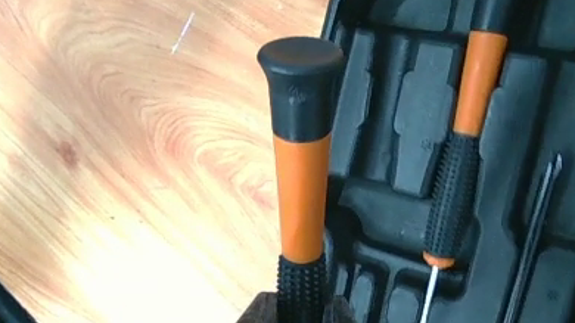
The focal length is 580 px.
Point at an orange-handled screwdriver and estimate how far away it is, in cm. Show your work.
Pixel: (457, 171)
Endpoints: (437, 173), (475, 181)
Size in the image = sqrt((475 - 437)^2 + (181 - 173)^2) = 39 px
Actual size: about 1.3 cm
Distance from the camera = focal length * actual size / size in the image = 580 * 1.3 / 39 = 19.3 cm
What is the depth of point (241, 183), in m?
0.26
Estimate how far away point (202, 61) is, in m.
0.26
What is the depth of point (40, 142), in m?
0.32
